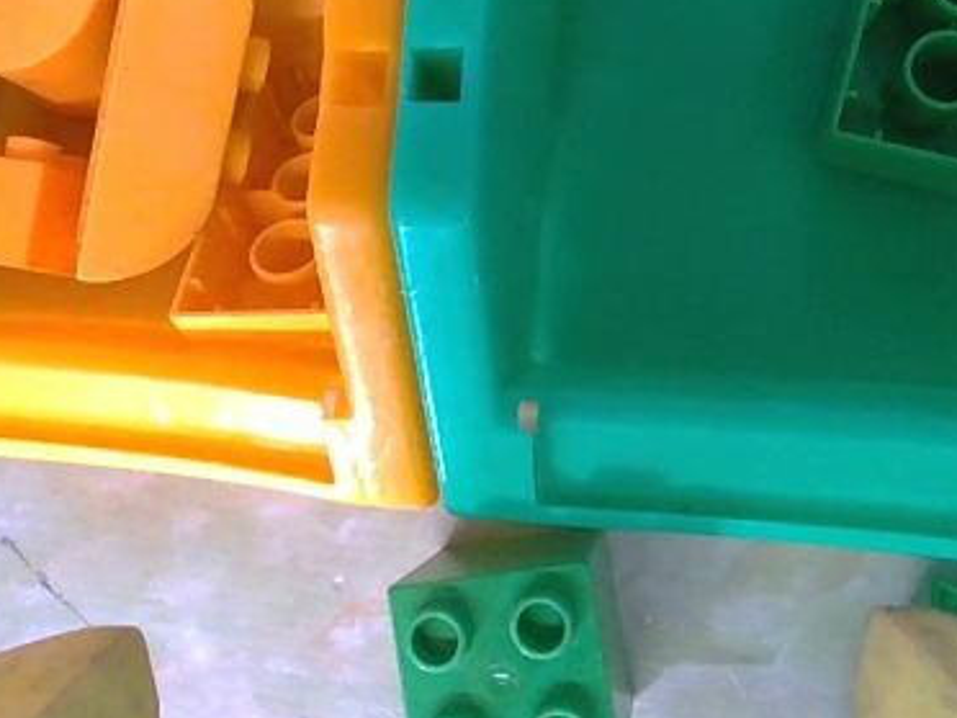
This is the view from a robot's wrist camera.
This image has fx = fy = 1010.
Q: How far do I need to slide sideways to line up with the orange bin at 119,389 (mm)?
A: 61 mm to the left or so.
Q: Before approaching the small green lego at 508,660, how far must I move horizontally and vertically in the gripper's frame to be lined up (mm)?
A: Move the gripper 2 mm to the right and 43 mm down.
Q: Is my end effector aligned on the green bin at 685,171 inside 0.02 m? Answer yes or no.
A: no
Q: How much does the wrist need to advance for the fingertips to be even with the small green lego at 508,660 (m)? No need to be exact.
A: Looks like 0.04 m.
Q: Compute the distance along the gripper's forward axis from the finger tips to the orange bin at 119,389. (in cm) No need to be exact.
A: 7 cm from the fingertips.
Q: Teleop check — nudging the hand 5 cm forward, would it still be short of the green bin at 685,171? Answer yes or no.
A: yes
